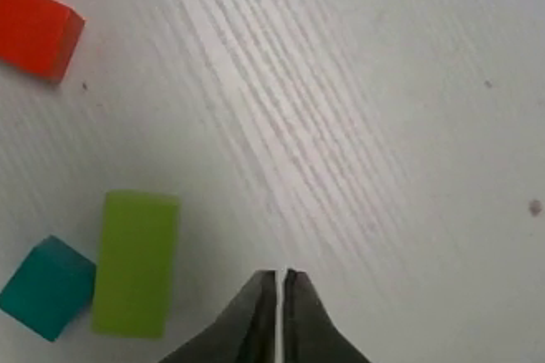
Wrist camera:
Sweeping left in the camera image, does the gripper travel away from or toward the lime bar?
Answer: Toward.
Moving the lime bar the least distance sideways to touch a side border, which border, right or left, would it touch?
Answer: Left.
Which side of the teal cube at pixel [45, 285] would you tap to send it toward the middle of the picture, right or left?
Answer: Left.
